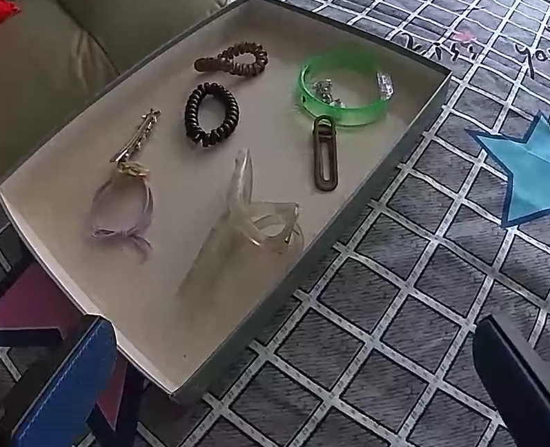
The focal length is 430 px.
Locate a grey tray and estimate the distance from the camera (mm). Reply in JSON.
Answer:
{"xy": [377, 180], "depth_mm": 256}

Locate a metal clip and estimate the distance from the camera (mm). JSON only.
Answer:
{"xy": [137, 136], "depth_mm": 308}

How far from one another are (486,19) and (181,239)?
39.7 cm

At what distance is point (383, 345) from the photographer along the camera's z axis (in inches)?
8.82

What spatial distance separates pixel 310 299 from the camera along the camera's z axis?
0.795 feet

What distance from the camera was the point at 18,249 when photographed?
0.894ft

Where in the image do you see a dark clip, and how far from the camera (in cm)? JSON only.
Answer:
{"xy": [326, 163], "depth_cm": 28.8}

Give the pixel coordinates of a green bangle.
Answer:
(344,97)

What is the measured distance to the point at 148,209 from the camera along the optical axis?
0.906 ft

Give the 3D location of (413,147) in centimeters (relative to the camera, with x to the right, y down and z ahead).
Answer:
(10.0, -5.5, 29.3)

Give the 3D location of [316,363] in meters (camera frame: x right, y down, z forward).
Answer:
(0.022, 0.076, 0.222)

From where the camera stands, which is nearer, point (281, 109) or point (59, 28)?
point (281, 109)

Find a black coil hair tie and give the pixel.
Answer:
(212, 114)

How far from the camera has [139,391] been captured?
21.7 centimetres

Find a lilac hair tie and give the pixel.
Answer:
[122,211]

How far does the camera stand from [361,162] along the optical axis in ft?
0.944

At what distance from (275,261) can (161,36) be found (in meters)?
0.452

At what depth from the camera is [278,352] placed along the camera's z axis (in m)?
0.227

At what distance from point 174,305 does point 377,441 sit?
0.450 ft

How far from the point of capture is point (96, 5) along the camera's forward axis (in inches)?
22.72

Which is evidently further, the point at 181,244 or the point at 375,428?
the point at 181,244

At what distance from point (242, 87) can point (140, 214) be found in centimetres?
13.6
